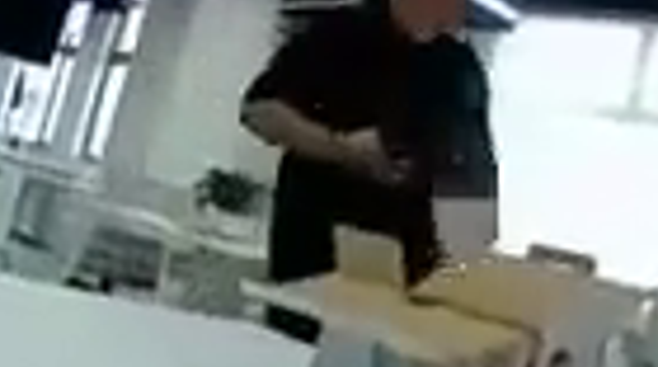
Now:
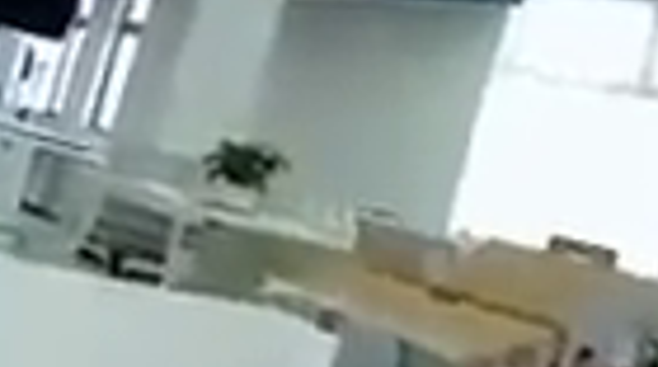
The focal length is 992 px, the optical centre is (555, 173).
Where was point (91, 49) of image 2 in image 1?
[81, 79]
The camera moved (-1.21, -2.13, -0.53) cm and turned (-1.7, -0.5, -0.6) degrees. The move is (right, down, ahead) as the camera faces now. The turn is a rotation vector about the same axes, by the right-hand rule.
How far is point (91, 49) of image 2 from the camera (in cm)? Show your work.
Match in image 1: (81, 79)
Lens distortion: too large to triangulate
Depth ≈ 587.8 cm
